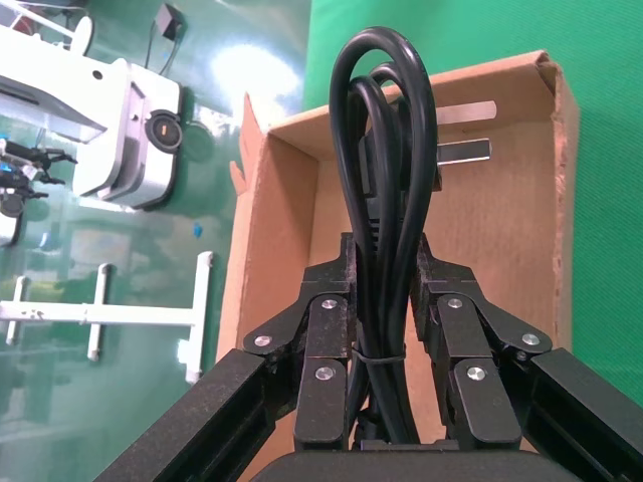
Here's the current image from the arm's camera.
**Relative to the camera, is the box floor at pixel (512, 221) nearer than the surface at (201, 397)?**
No.

